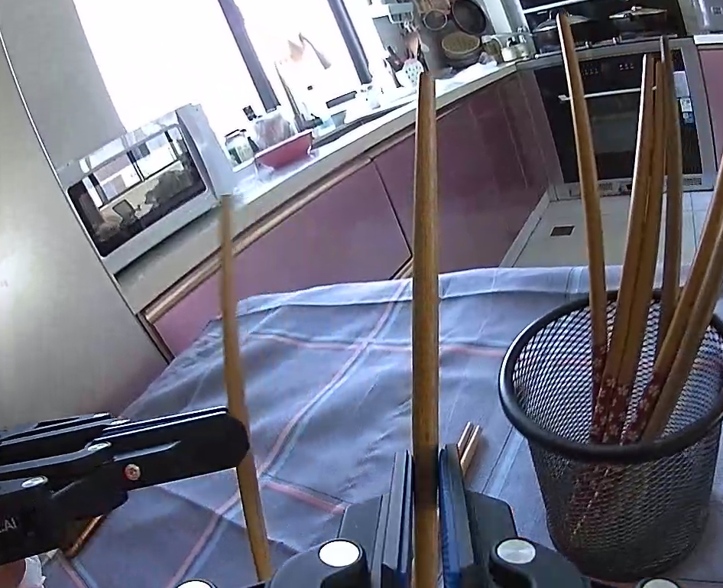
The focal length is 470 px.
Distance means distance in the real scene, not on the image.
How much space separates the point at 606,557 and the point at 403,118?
129.7 centimetres

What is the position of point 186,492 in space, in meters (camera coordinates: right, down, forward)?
(-0.138, 0.146, 0.320)

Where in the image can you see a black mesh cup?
[628, 518]

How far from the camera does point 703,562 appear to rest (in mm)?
132

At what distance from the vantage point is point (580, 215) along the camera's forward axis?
2074mm

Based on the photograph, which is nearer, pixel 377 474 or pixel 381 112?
pixel 377 474

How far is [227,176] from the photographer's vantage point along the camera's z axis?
3.406 ft

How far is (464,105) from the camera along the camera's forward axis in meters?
1.648

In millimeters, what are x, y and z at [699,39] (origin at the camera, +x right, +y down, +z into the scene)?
(1408, -1189, 1435)

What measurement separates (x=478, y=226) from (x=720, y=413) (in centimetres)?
161.3

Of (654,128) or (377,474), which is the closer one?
(654,128)

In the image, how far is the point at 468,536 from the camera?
7.8cm

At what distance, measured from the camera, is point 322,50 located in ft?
4.759

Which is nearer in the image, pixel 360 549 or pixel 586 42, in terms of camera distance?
pixel 360 549

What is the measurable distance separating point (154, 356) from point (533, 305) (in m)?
0.523

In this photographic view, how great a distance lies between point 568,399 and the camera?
0.177m

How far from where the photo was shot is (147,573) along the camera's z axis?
0.258 m

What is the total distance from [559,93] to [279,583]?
2.392 meters
